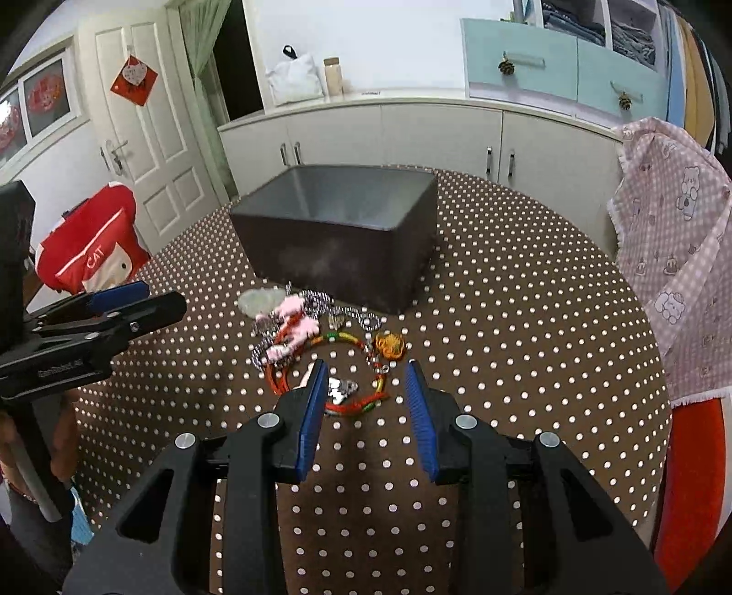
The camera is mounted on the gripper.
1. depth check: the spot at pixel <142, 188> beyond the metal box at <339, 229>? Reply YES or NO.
YES
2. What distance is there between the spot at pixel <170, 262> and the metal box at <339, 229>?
approx 26.0 cm
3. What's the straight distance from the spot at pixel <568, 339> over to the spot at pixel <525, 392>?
Around 5.4 cm.
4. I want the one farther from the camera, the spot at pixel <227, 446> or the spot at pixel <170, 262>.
The spot at pixel <170, 262>, it's more distant.
